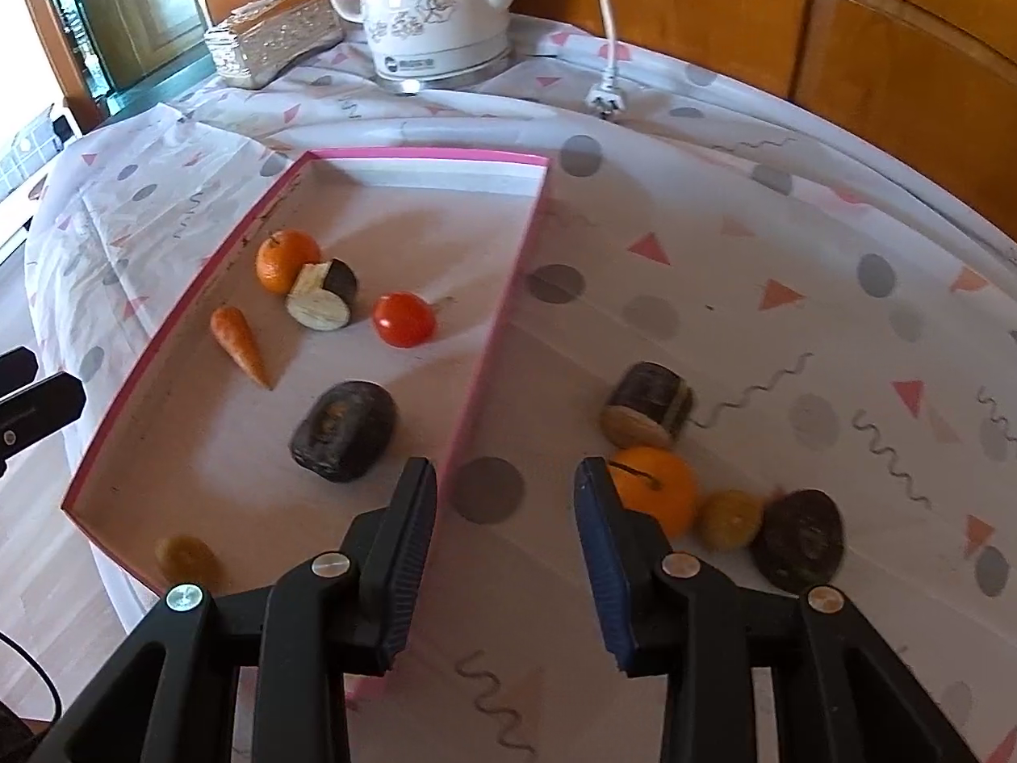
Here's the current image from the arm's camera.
(1) Switching sharp focus from the carrot to the kettle, should the focus distance move farther or nearer? Format: JSON
Solution: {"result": "farther"}
(2) Would shifting the tomato at 404,320 a little to the right in the picture bring it closer to the carrot there? Format: JSON
Solution: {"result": "no"}
(3) Which direction, right or left, must x grow across the image so that the tomato at 404,320 gets a smaller x than the carrot? Format: JSON
Solution: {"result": "left"}
(4) Sorting objects by depth in ascending order, with depth measured from the camera, which comes first, the carrot or the kettle? Format: JSON
Solution: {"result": "the carrot"}
